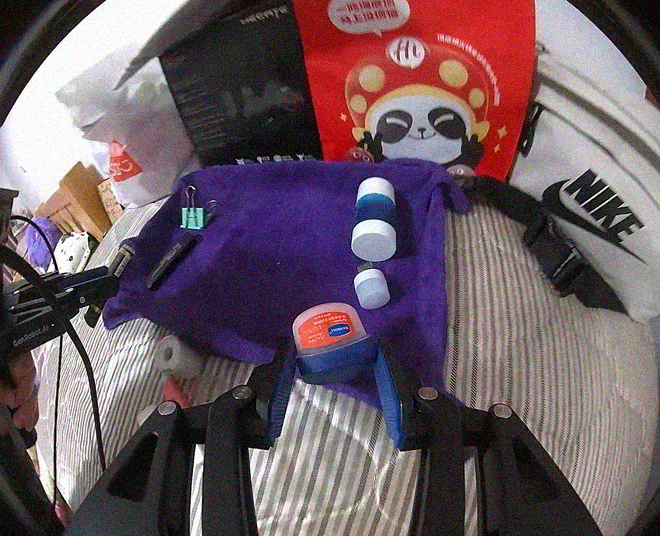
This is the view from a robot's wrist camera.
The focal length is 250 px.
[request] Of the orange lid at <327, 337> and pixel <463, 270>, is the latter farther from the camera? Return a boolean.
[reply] true
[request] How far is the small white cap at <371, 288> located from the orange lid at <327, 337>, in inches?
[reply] 2.9
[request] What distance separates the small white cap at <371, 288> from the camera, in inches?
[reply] 6.9
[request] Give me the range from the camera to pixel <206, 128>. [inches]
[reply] 11.1
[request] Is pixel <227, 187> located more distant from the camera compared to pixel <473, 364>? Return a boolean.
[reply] true
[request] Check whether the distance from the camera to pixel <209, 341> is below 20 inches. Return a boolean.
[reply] true
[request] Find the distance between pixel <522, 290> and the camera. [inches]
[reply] 7.2
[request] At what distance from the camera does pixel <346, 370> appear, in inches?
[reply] 4.2
